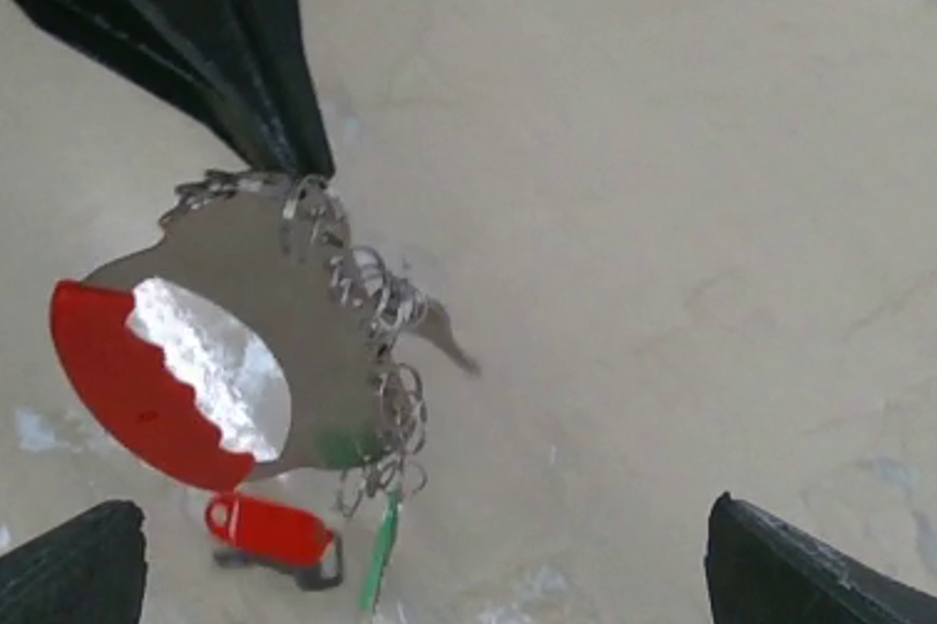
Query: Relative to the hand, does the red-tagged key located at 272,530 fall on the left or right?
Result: left
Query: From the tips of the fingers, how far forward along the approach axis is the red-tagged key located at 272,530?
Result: 135 millimeters
